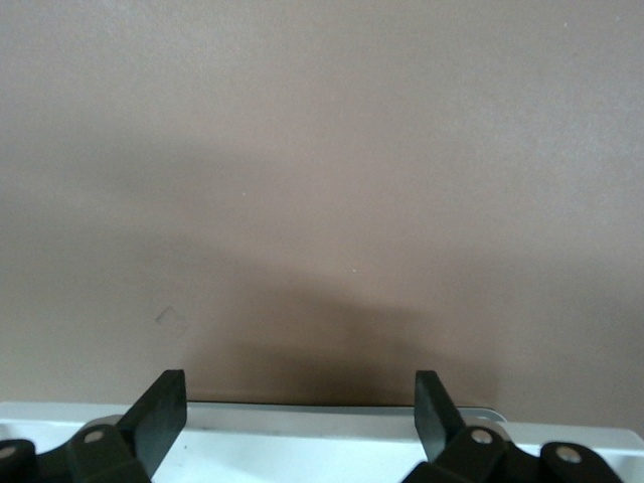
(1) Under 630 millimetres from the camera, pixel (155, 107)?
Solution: yes
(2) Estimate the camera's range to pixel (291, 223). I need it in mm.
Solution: 282 millimetres
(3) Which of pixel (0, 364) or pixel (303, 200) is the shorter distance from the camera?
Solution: pixel (303, 200)
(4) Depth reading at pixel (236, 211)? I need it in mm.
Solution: 284 millimetres
